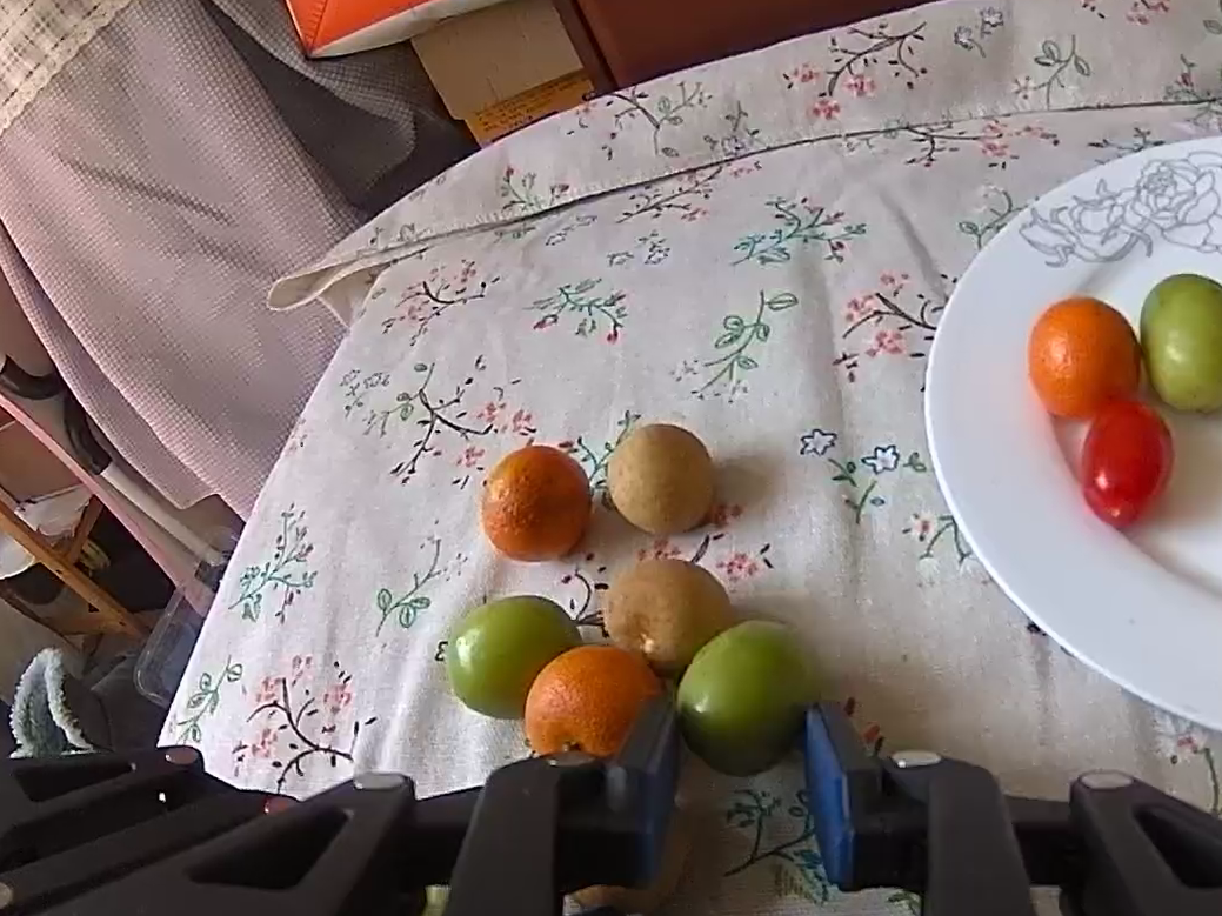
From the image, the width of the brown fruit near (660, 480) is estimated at 1.1 in.
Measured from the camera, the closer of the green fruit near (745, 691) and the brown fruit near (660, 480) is the green fruit.
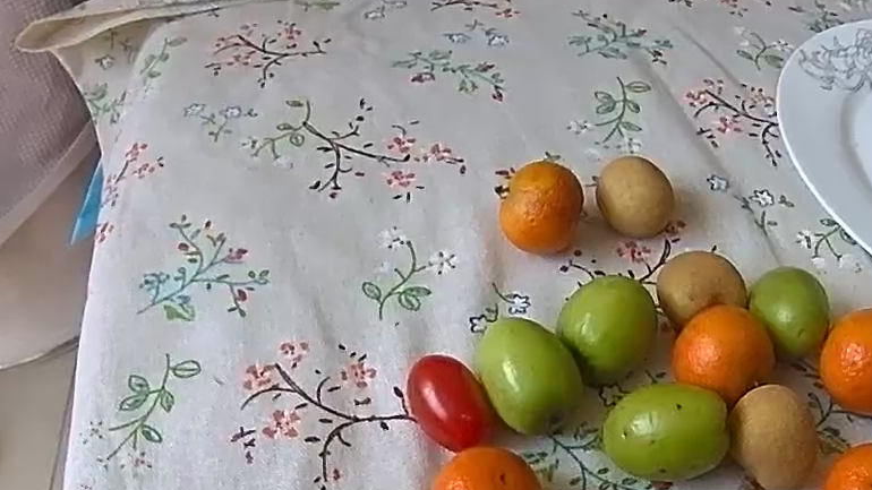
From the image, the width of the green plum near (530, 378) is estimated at 1.0 in.
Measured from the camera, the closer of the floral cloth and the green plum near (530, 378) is the green plum.
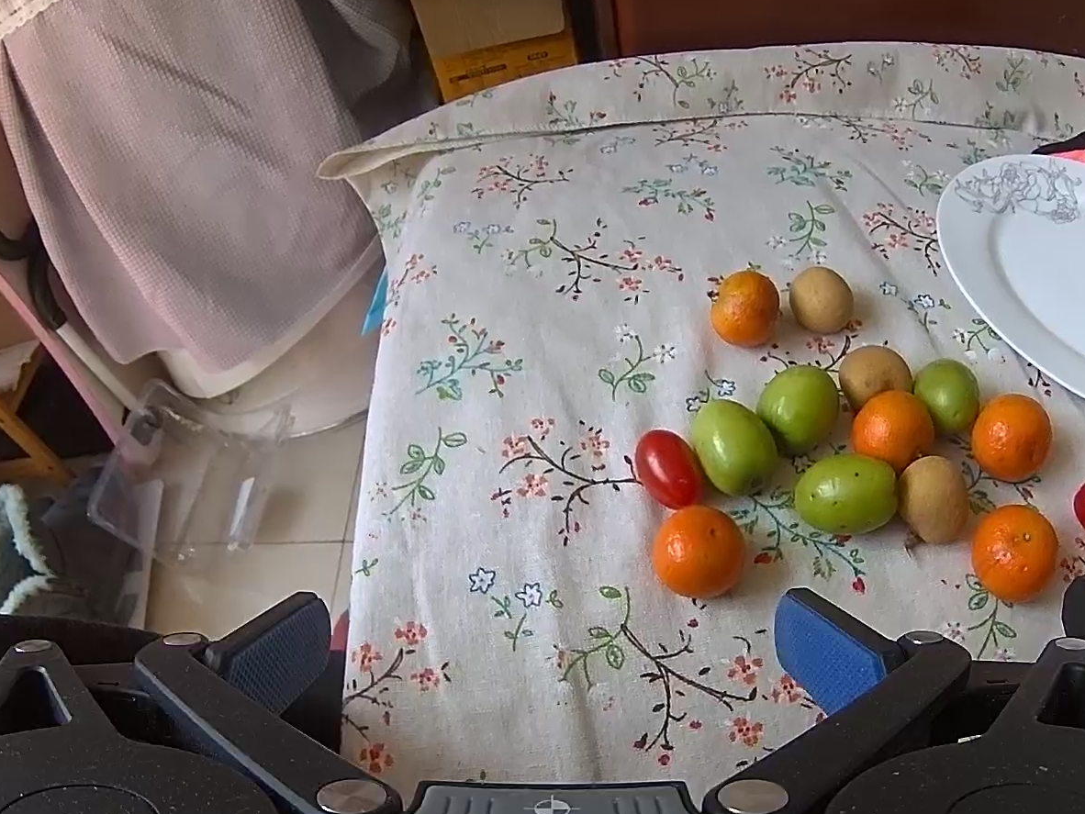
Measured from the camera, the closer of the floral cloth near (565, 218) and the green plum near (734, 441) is the green plum.
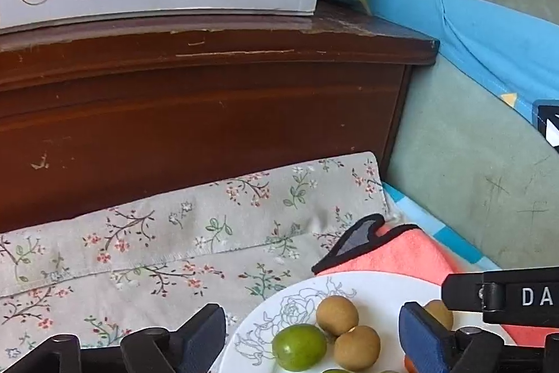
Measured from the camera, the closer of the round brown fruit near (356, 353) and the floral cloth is the round brown fruit.
